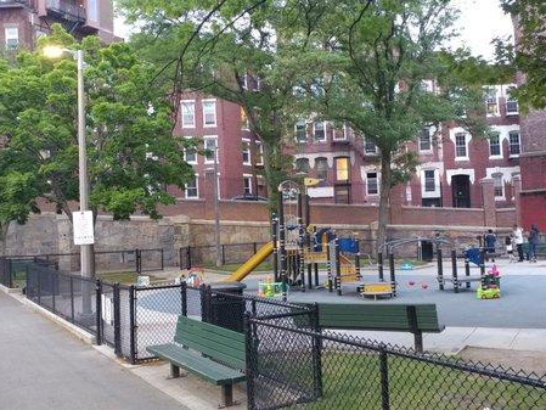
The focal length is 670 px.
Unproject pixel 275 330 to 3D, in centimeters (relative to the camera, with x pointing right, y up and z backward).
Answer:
(3, -133, -713)

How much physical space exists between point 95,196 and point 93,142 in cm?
234

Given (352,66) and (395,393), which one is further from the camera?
(352,66)

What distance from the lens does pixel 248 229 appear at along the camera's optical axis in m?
39.7

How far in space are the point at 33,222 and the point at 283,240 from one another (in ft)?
65.1

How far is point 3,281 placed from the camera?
25.4m

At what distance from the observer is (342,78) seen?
31.5 metres

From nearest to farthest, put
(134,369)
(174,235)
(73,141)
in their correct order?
(134,369), (73,141), (174,235)

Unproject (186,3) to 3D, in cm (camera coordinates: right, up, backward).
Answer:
(-298, 698, -2321)

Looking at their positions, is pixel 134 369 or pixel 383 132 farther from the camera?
pixel 383 132

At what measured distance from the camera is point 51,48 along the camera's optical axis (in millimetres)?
16595

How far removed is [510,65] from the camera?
450 inches

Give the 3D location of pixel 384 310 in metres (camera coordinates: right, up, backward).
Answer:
(1.68, -1.59, -10.11)

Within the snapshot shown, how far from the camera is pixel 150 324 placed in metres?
14.2

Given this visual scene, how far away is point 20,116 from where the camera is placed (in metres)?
23.0

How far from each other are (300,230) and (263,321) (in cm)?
1487

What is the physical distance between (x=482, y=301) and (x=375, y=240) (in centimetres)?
2347

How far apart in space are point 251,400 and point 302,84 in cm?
2579

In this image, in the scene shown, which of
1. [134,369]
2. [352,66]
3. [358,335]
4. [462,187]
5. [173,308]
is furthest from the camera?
[462,187]

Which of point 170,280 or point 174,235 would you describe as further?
point 174,235

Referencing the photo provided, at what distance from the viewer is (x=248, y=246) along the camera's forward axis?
1527 inches

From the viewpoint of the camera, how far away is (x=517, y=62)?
11.1 metres

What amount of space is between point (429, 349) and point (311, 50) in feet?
64.8
